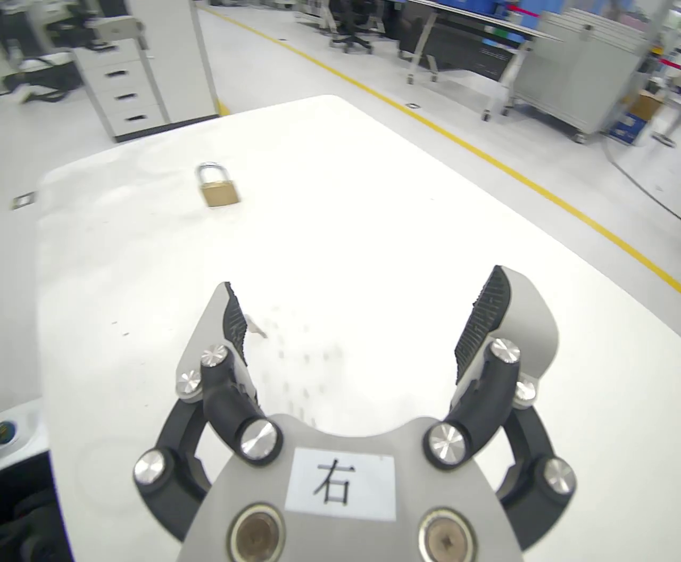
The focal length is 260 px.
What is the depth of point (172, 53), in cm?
139.3
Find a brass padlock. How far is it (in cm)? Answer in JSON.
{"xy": [218, 193], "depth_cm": 34.8}
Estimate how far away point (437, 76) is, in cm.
286.8
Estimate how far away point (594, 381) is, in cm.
23.0
